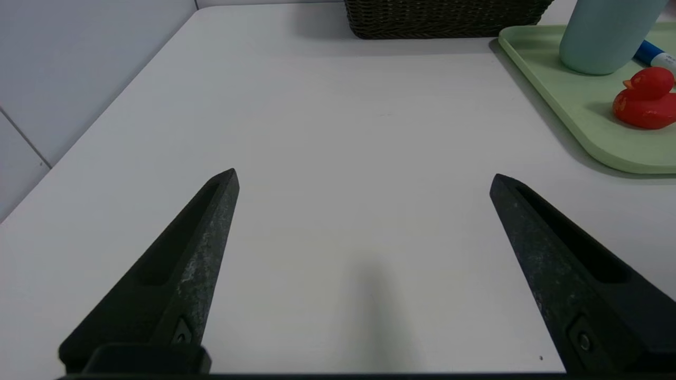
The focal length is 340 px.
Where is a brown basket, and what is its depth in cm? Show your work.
Position in the image: (383, 19)
Edges: (348, 19), (539, 19)
Span in pixels = 539 − 348 = 191 px
Actual span ≈ 23.4 cm
Depth = focal length × actual span / span in pixels = 340 × 23.4 / 191 = 41.7 cm
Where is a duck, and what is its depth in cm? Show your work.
Position in the image: (644, 104)
Edges: (644, 68), (644, 128)
Span in pixels = 128 − 68 = 60 px
Actual span ≈ 4.8 cm
Depth = focal length × actual span / span in pixels = 340 × 4.8 / 60 = 27.2 cm
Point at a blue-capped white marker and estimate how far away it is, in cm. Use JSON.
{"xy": [651, 54], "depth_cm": 35.6}
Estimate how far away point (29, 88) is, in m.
0.262
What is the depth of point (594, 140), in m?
0.278
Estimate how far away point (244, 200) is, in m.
0.248
